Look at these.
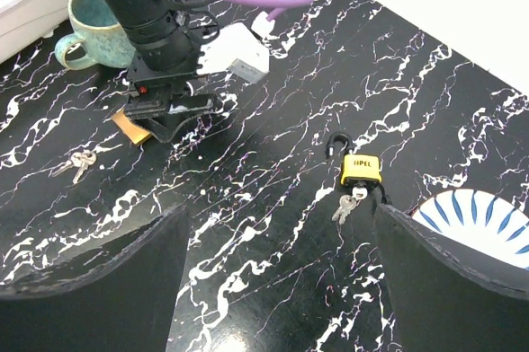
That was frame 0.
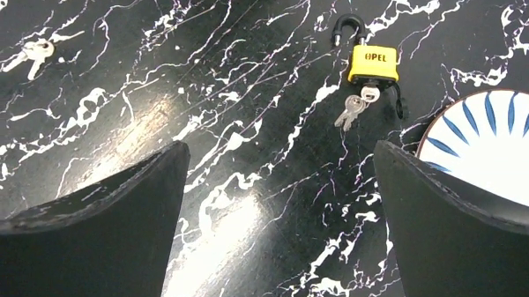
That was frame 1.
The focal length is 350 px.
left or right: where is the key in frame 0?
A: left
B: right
B
